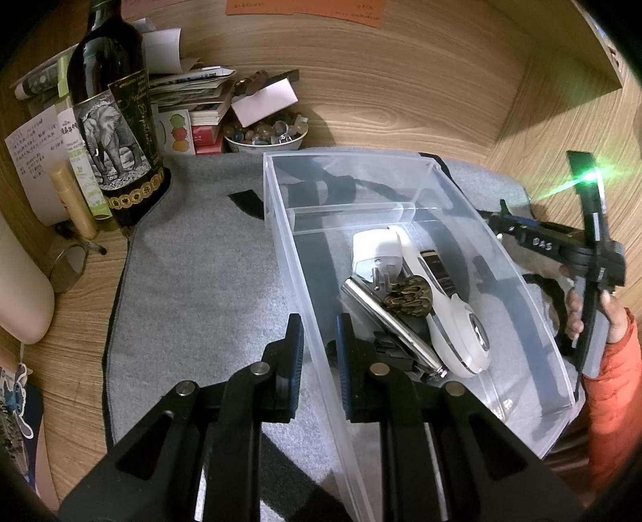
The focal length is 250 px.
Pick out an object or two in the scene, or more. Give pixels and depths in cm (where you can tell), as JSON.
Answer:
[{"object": "silver bar", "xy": [385, 321], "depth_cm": 16.4}, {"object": "clear plastic bin", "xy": [401, 181]}, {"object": "white shaver", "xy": [454, 321], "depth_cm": 14.6}, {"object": "grey mat", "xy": [201, 281], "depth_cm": 18.1}, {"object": "white plug", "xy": [377, 249], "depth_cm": 17.8}, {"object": "dark wine bottle", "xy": [116, 121]}]

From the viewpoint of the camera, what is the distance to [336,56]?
0.257 meters

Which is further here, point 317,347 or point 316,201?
point 316,201

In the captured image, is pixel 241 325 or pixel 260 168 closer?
pixel 241 325

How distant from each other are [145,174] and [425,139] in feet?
1.435

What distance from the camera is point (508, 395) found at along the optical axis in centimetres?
14.7

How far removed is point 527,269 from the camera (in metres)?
0.250

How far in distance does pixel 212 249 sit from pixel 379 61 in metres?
0.341

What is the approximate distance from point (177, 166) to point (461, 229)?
0.946 ft

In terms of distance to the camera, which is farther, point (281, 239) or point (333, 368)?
point (333, 368)

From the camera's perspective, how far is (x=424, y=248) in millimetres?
240

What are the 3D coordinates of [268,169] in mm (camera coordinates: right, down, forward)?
(-36, -63, 161)

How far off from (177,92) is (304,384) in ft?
0.894

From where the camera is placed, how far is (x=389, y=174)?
8.28 inches

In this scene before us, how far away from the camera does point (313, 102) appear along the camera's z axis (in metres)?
0.310

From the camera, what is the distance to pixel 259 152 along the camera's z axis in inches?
10.04

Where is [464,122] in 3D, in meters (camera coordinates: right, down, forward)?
(0.275, -0.263, 0.360)

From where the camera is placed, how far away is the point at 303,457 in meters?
0.116
